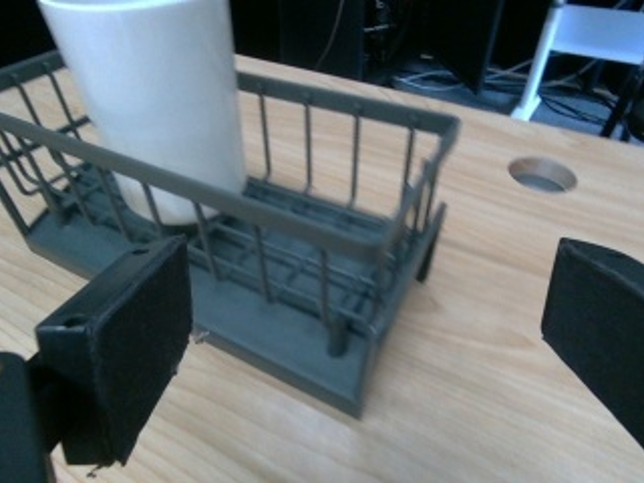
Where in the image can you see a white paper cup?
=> (151, 95)
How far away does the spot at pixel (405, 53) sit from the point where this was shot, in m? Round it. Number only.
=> 1.91
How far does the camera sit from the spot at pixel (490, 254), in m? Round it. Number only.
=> 0.27
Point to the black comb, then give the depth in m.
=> not in frame
